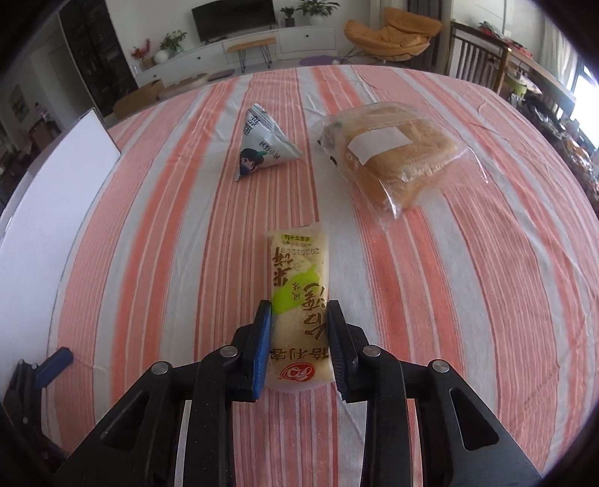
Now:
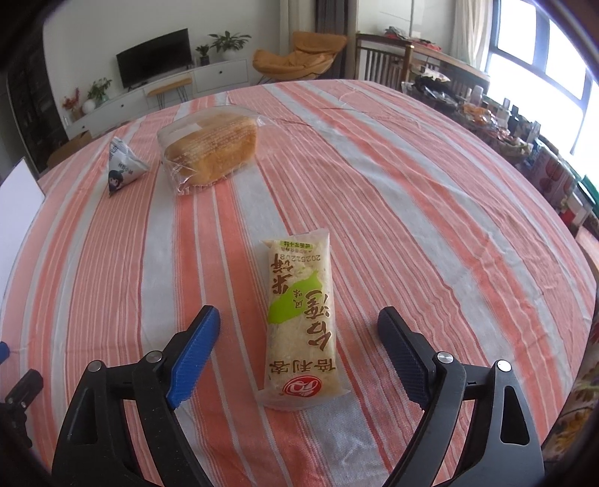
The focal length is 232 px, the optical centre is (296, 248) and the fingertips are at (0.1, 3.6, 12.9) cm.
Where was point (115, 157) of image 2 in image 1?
[255, 132]
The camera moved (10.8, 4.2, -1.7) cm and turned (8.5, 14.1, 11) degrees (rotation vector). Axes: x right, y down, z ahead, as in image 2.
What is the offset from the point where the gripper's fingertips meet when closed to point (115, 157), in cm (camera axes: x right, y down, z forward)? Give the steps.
Same point in image 1: (255, 132)
Lens distortion: too large to triangulate
Estimated depth ~ 17.7 cm
Right of the camera ~ -19.5 cm
Down from the camera ~ -9.8 cm
Offset = (right, down, depth) - fingertips = (-19.5, -9.8, 17.7) - (0.1, 3.6, 12.9) = (-19.6, -13.4, 4.8) cm
Would closing now pinch that exact spot? no
